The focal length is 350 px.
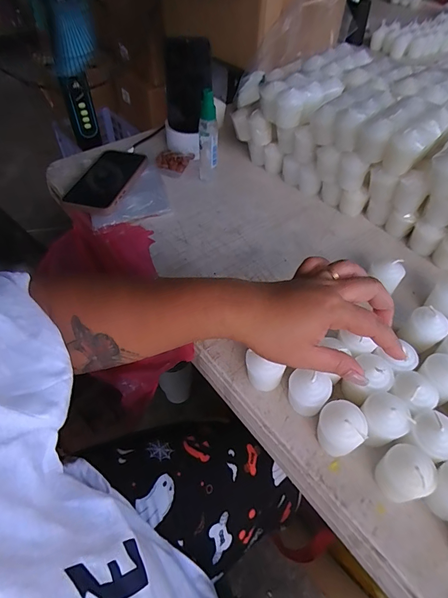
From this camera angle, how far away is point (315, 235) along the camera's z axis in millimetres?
502

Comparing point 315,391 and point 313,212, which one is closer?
point 315,391

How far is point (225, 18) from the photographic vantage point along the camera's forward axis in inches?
36.94

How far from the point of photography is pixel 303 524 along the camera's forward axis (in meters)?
0.70

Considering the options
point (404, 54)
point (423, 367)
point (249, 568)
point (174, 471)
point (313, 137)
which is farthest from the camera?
point (404, 54)

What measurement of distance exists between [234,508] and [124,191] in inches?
18.34

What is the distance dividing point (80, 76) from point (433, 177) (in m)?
0.78

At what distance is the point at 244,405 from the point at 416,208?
1.125ft

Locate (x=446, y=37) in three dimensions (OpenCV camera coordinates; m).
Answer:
(0.647, -0.757, 1.024)

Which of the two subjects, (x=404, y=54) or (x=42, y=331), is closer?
(x=42, y=331)

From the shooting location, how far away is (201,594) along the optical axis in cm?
35.6

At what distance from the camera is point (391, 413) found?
0.29 m

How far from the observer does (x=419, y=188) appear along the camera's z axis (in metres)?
0.44

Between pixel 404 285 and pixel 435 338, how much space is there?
0.11 metres

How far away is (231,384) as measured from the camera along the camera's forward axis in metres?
0.36

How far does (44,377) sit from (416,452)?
0.28 m

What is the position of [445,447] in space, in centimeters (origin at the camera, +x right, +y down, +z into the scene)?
(17.6, 11.7, 28.0)

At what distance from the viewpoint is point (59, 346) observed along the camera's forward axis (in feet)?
0.84

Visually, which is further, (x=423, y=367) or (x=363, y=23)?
(x=363, y=23)

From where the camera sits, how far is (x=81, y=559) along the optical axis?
18.4cm

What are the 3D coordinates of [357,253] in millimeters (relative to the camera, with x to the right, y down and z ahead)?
(184, -62, 484)

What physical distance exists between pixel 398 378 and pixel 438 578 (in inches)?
5.78

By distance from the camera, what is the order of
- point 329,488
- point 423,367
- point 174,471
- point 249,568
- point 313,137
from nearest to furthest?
1. point 329,488
2. point 423,367
3. point 174,471
4. point 313,137
5. point 249,568
